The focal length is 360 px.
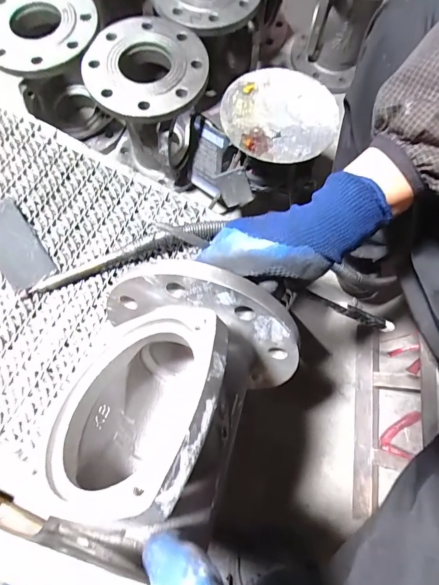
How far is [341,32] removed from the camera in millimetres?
719

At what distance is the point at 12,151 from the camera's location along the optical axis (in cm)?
53.4

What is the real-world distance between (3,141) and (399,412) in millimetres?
795

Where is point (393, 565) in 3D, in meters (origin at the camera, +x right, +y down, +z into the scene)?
(0.136, 0.214, 0.280)

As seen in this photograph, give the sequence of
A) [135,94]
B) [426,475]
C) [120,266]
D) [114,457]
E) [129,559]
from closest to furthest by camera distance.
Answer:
1. [129,559]
2. [114,457]
3. [426,475]
4. [120,266]
5. [135,94]

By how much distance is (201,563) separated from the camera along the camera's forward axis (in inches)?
6.54

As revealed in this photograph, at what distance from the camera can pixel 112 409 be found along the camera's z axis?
1.062ft

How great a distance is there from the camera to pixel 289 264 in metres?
0.277

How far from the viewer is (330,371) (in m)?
0.653

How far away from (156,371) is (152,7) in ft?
2.109

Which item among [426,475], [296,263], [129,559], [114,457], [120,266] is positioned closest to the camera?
[129,559]

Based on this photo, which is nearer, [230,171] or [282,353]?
[282,353]

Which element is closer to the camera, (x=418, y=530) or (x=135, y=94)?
(x=418, y=530)

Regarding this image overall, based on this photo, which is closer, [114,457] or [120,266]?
[114,457]

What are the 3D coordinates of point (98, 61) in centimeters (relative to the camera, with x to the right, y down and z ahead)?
(-18.7, -35.7, 55.3)

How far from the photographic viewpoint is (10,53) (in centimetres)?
55.6

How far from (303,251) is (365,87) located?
185 mm

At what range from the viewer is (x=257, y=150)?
1.620 feet

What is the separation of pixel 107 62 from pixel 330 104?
346mm

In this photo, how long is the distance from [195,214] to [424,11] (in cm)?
31.9

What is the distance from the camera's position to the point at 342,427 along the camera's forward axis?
62.2 cm

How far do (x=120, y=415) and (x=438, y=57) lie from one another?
368 mm

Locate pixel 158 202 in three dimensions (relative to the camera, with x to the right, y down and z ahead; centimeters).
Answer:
(-8.8, -13.0, 51.3)
